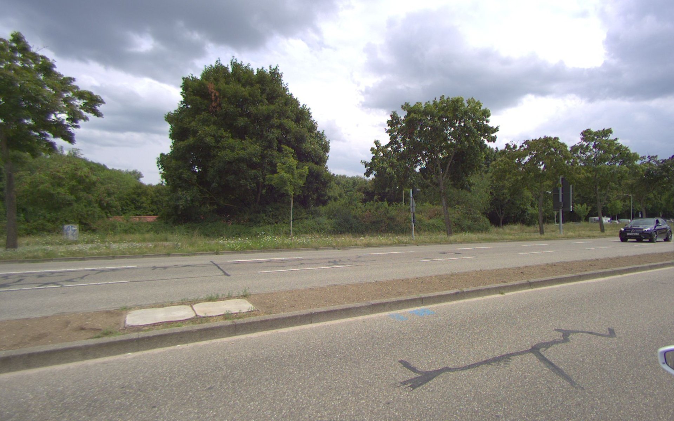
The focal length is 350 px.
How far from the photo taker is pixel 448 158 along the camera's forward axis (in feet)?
84.8

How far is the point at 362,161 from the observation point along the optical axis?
25.9 m

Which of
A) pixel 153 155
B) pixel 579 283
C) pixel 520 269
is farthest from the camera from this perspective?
pixel 153 155

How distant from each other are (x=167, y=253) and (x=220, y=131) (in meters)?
10.9

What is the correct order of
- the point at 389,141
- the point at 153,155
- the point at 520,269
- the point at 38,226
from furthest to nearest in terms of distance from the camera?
1. the point at 389,141
2. the point at 153,155
3. the point at 38,226
4. the point at 520,269

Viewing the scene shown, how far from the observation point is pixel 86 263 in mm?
11022

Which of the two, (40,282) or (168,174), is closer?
(40,282)

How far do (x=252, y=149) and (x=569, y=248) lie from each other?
1804cm

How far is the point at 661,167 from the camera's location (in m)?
41.7

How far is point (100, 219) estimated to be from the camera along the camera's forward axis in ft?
69.8

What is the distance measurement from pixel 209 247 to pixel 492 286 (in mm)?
12934

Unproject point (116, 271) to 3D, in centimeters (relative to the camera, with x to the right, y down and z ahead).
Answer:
(-581, 145, 899)

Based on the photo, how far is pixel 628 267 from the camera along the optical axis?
9637 millimetres

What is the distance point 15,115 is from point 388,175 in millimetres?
19073

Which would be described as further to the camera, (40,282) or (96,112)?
(96,112)

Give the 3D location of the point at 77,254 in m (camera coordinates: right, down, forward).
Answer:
(-10.36, 1.56, 13.63)

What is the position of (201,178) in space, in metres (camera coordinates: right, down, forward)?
(-10.58, -2.53, 26.46)

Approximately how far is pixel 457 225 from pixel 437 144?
918 cm

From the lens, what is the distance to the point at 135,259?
40.6 ft

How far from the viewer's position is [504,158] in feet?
101

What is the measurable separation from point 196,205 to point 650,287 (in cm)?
2273

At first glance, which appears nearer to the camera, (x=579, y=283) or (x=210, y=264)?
(x=579, y=283)

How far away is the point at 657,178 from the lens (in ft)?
142
